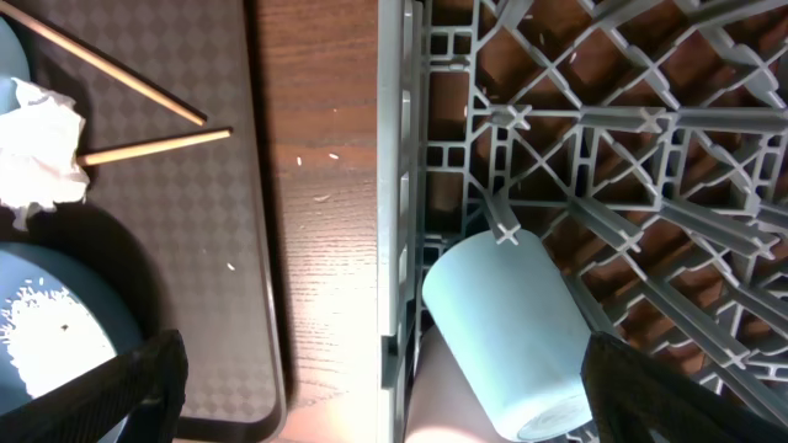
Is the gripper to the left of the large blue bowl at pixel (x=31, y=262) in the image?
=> Nope.
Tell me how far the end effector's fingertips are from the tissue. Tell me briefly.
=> Roughly 32.6 centimetres.
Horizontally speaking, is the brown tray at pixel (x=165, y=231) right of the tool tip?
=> Nope.
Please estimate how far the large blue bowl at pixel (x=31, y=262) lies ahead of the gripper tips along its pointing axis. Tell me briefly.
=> 18.0 centimetres from the fingertips.
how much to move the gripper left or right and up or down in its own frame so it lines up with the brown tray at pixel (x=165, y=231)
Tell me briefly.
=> You'd move 17.9 centimetres left and 6.8 centimetres down.
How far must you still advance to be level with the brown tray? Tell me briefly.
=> Close to 20.8 centimetres.
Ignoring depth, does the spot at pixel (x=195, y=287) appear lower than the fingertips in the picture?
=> Nope.
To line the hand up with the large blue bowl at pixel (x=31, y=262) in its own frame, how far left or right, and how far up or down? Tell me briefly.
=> The gripper should go 26.7 centimetres left and 8.0 centimetres down.
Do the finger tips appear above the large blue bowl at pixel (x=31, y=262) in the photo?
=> Nope.
